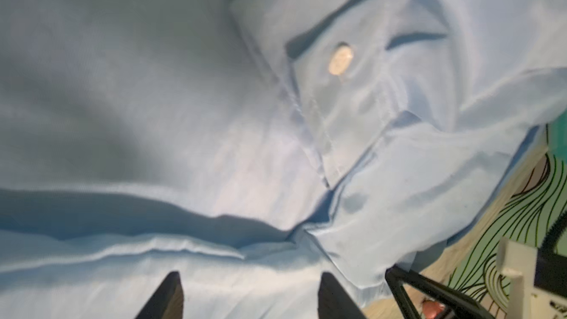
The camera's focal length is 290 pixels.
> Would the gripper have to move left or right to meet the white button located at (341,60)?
Right, that's it.
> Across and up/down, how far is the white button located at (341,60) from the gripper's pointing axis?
The gripper should go 38 mm to the right and 56 mm up.
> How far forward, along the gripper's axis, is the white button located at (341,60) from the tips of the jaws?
51 mm or so.
